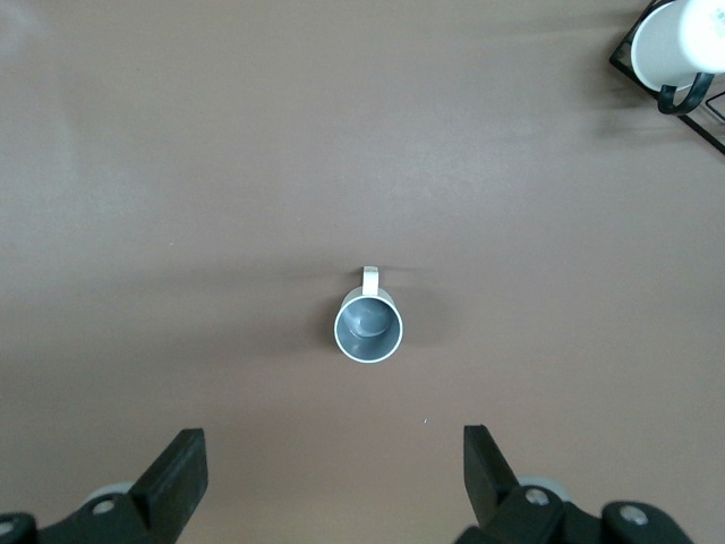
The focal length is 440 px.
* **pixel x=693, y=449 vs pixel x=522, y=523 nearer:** Pixel x=522, y=523.
